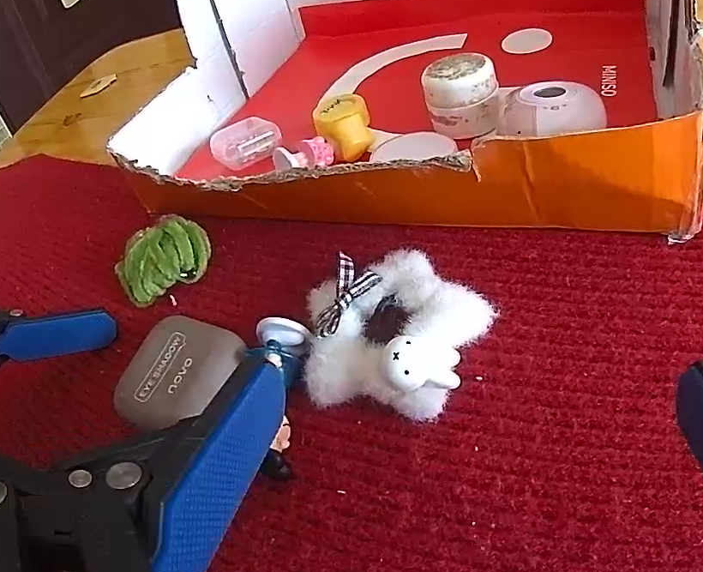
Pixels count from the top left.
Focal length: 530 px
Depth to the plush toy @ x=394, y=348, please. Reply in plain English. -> The distance from the camera to the plush toy @ x=394, y=348 is 15.0 centimetres.
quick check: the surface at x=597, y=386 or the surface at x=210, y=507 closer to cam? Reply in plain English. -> Comparing the surface at x=597, y=386 and the surface at x=210, y=507, the smaller distance from the camera belongs to the surface at x=210, y=507.
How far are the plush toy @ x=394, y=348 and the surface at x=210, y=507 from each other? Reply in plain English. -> The plush toy @ x=394, y=348 and the surface at x=210, y=507 sit about 7.9 centimetres from each other.
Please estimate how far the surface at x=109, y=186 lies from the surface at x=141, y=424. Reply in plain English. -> The straight-line distance between the surface at x=109, y=186 and the surface at x=141, y=424 is 21.7 centimetres.
